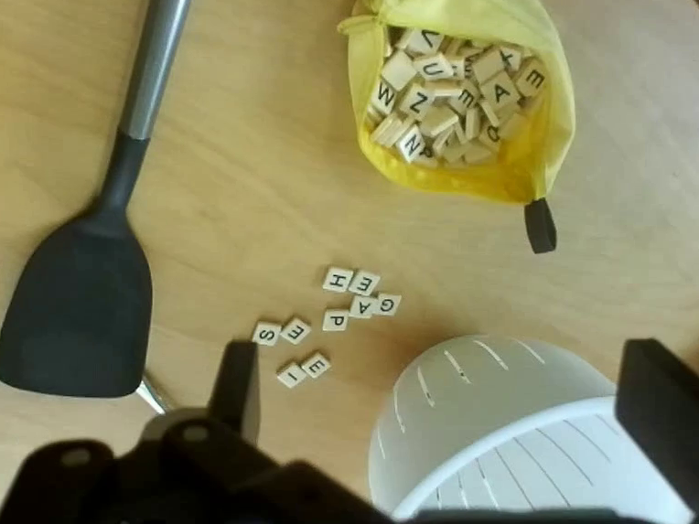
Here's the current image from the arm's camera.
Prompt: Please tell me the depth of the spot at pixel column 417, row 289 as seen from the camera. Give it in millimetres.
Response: 529 millimeters

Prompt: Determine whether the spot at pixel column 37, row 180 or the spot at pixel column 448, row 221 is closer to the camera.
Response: the spot at pixel column 37, row 180

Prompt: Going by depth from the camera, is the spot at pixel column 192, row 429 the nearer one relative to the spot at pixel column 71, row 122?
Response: yes

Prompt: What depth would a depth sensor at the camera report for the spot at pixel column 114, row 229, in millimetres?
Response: 425 millimeters

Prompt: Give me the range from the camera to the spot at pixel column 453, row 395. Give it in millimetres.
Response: 465 millimeters

